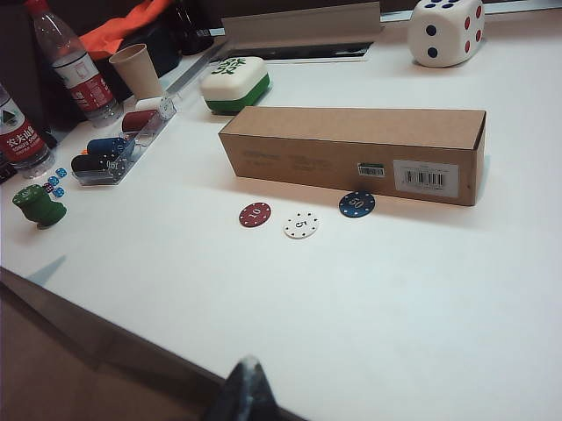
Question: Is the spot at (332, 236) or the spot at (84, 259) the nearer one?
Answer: The spot at (332, 236)

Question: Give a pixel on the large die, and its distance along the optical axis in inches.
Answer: (445, 31), 21 in

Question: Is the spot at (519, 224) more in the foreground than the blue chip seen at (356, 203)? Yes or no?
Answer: Yes

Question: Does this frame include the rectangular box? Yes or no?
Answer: Yes

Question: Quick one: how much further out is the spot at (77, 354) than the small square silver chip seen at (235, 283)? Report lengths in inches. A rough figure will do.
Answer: I can't tell, because I don't see any small square silver chip.

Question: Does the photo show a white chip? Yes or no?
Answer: Yes

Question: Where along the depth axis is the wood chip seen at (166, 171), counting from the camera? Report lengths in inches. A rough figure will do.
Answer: I'd need a view that shows the wood chip, and this one doesn't.

